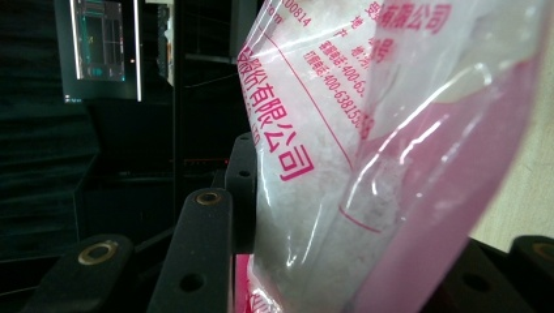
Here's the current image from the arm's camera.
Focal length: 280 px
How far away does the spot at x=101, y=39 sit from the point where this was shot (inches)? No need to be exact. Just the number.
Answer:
57
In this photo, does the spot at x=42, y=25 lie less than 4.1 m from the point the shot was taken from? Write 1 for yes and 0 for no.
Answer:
1
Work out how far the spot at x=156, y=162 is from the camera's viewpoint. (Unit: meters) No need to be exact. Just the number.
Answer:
1.83
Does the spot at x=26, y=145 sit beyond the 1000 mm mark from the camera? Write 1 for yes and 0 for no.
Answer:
1
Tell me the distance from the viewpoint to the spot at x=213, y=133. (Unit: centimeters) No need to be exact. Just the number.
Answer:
184
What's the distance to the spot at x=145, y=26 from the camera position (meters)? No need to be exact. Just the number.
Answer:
1.53
